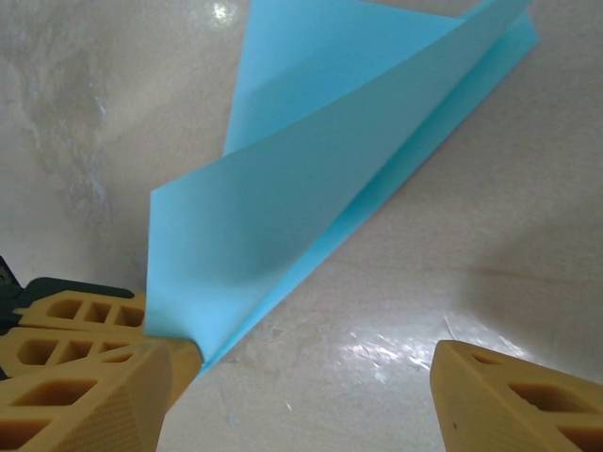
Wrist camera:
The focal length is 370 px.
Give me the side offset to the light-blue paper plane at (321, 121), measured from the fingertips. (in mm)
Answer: Right: 5 mm.
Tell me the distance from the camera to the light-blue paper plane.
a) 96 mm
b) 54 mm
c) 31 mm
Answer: a) 96 mm
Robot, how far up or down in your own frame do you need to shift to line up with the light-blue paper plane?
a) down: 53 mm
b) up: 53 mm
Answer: b) up: 53 mm
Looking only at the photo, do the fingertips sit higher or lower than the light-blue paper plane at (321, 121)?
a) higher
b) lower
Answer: b) lower
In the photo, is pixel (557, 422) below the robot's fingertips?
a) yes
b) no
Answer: a) yes
